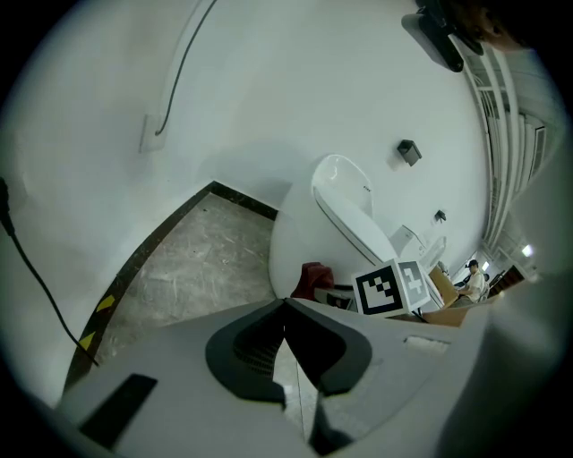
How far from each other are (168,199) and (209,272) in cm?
32.1

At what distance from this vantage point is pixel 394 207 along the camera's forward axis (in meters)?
1.045

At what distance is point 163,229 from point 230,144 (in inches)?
24.83

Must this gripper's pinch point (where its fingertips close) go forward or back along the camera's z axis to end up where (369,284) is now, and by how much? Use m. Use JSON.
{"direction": "forward", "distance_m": 0.037}

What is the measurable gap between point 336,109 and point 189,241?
3.544 ft

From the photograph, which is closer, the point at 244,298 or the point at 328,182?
the point at 244,298

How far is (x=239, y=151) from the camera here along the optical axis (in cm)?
75.7

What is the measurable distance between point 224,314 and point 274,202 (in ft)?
3.050

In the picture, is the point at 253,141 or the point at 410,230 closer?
the point at 253,141

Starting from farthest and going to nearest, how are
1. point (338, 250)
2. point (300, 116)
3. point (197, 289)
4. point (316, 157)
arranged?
point (316, 157), point (300, 116), point (197, 289), point (338, 250)

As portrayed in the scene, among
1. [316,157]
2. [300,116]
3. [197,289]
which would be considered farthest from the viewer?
[316,157]

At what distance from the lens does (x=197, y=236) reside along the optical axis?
556 mm

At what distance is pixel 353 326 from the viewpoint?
0.197ft

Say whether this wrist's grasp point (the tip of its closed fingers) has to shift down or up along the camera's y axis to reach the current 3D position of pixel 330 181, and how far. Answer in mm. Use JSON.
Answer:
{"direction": "up", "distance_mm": 279}

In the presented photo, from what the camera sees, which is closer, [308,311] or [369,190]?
[308,311]

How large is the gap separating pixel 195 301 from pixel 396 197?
1.516 m

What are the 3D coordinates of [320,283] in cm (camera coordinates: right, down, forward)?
(7.4, 10.8, 26.1)

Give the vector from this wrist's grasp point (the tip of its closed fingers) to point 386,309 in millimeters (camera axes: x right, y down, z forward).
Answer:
(107, 36, 9)

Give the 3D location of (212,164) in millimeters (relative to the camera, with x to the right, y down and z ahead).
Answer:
(-445, -410, 726)

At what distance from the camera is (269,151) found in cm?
77.4

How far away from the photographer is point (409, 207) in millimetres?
1053

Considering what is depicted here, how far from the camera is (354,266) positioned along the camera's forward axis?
0.926 feet

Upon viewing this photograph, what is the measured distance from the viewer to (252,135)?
710 millimetres

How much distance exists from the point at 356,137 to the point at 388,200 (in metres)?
0.621

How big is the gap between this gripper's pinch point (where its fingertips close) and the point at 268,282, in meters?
0.513

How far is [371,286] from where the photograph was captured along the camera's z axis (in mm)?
143

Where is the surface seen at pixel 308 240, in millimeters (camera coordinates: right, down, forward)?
(67, 28, 380)
